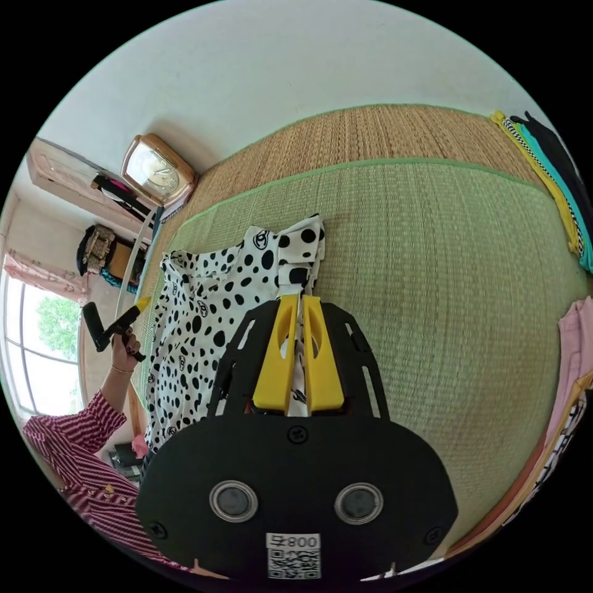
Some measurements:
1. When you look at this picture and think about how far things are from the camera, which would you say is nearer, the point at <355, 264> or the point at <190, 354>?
the point at <355, 264>
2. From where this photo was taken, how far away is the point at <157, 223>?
0.73 m
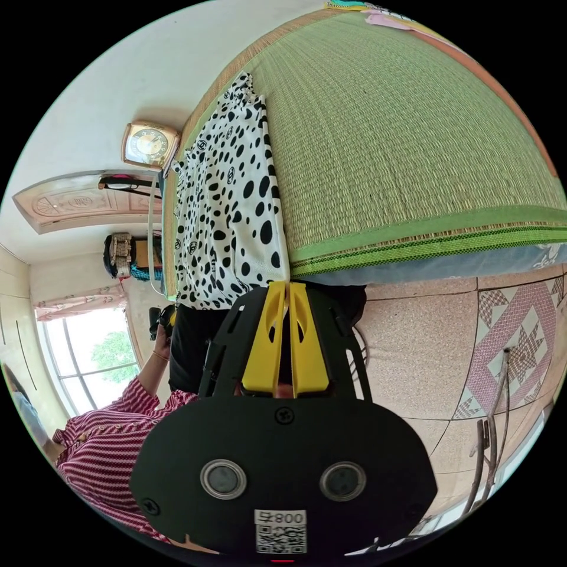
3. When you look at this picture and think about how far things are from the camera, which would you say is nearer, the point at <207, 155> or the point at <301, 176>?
the point at <301, 176>
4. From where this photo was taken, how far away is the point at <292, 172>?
0.18 m
